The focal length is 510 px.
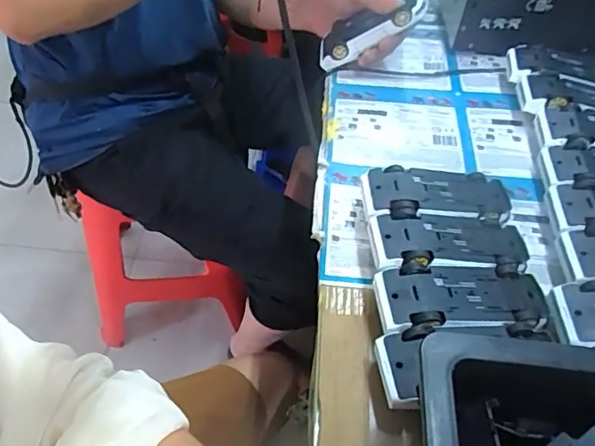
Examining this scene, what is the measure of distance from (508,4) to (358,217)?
1.076 feet

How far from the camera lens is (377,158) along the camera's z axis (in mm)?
536

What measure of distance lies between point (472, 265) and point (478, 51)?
34.8 centimetres

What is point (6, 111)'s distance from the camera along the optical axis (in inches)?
68.98

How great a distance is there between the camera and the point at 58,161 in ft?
2.375

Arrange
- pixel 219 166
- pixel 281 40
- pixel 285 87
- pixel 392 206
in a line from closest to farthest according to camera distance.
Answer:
1. pixel 392 206
2. pixel 219 166
3. pixel 285 87
4. pixel 281 40

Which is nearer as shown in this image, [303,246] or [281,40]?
[303,246]

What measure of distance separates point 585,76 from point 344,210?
309 mm

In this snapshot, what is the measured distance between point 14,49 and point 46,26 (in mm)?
151

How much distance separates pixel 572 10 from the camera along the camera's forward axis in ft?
1.997

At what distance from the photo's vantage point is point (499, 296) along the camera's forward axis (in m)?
0.401

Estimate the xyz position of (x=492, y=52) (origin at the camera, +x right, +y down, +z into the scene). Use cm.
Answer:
(23.1, -20.2, 65.3)

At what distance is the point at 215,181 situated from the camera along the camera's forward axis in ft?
2.360

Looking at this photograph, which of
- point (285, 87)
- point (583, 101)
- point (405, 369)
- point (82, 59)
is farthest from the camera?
point (285, 87)

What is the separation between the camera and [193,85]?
78.5 centimetres

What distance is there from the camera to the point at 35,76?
70.3cm

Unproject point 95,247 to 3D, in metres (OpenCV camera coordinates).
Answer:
(-0.398, 0.048, 0.966)

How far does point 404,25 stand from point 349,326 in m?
0.360

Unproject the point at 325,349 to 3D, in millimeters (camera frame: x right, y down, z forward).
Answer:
(21, 101, 400)

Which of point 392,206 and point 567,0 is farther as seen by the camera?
point 567,0

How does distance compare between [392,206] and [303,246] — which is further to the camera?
[303,246]

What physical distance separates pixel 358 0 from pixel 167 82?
297 millimetres

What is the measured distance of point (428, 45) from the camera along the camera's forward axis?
0.682 metres
